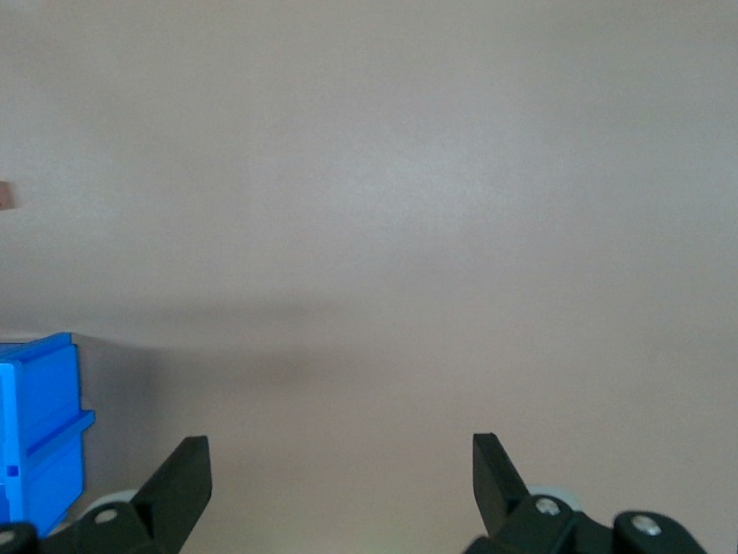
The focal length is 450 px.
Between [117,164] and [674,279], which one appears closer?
[117,164]

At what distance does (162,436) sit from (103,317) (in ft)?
0.638

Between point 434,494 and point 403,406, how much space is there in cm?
15.1

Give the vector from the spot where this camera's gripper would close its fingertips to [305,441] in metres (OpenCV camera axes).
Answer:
(-0.090, 0.185, 0.506)

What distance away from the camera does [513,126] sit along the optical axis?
2.084 ft

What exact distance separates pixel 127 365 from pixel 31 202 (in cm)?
26.2

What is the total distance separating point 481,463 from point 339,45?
61.2cm

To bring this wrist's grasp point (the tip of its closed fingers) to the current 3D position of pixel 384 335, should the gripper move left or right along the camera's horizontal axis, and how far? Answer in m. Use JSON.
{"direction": "right", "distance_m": 0.029}

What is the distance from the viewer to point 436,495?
0.689m

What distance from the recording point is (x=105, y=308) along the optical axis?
0.635 meters

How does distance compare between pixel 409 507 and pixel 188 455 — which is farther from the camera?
pixel 409 507

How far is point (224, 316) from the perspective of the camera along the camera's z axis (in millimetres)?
644

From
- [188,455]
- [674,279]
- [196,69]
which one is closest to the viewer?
[188,455]

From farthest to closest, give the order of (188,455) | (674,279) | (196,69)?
(674,279)
(196,69)
(188,455)

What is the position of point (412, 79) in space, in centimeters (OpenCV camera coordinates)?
(5.6, -27.9, 62.2)

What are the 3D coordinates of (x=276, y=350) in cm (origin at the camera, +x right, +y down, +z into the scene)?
(-14.0, 10.4, 65.3)

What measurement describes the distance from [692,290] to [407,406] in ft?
1.538

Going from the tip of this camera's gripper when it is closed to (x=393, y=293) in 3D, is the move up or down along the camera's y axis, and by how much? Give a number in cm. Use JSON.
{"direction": "up", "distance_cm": 3.8}

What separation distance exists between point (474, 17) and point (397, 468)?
0.664 meters

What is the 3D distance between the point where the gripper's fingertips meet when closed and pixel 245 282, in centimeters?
51.0

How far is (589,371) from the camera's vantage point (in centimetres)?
68.0

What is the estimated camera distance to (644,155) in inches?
25.53

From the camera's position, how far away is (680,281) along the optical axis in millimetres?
671

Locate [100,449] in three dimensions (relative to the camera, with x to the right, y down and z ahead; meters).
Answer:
(-0.402, 0.253, 0.656)

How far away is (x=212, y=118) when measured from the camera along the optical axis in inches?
24.21

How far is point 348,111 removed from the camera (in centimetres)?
62.2

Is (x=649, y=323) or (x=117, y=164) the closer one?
(x=117, y=164)
